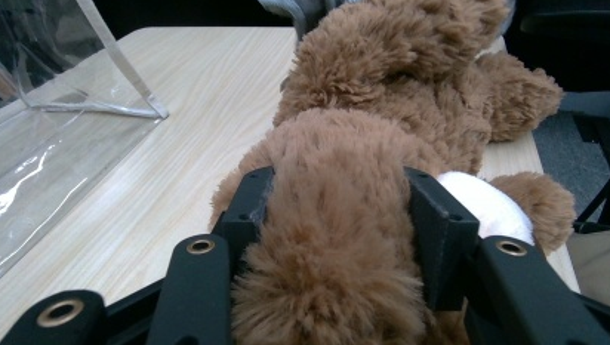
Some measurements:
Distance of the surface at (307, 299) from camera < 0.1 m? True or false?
True.
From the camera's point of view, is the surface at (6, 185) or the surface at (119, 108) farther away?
I'd go with the surface at (119, 108).
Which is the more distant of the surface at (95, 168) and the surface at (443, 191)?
Looks like the surface at (95, 168).
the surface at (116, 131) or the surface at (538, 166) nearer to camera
The surface at (538, 166) is nearer the lens.
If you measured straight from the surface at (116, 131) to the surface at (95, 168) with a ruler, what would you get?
The distance is about 0.057 m.
